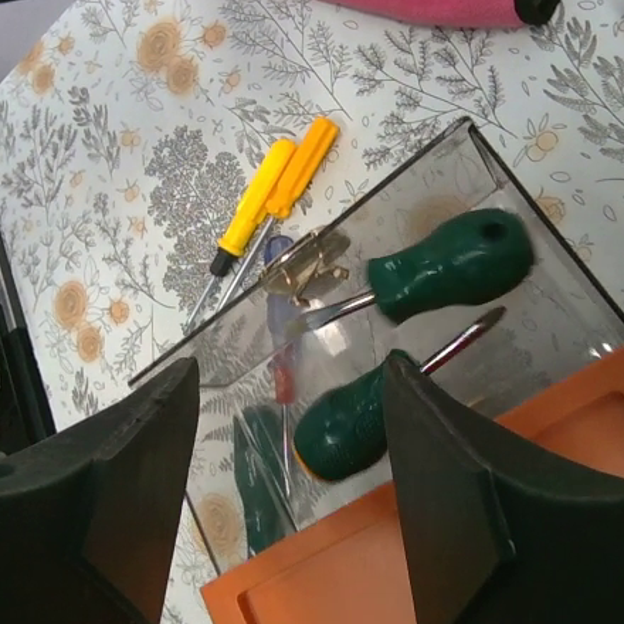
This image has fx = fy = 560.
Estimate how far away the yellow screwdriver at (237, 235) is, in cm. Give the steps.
Actual size ≈ 14.9 cm
Opposite edges: (186, 333), (288, 140)
Size in the image = √((288 − 186)² + (333 − 140)²) = 218 px
Depth = focal length × actual size ÷ size in the image = 560 × 14.9 ÷ 218 = 38.3 cm
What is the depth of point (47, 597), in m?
0.065
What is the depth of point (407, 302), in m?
0.193
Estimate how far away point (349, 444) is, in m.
0.210
